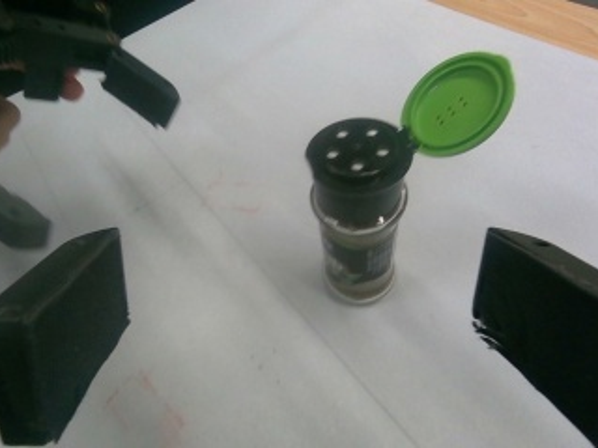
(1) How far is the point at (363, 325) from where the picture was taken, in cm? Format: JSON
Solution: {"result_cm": 23}
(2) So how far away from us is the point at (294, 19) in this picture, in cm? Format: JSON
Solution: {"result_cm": 42}
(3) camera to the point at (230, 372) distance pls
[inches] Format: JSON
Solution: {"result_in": 9}
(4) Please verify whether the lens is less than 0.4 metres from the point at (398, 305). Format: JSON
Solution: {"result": true}
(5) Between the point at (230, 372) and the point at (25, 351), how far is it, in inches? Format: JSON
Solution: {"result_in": 7}
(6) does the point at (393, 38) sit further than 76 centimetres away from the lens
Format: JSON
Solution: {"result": false}
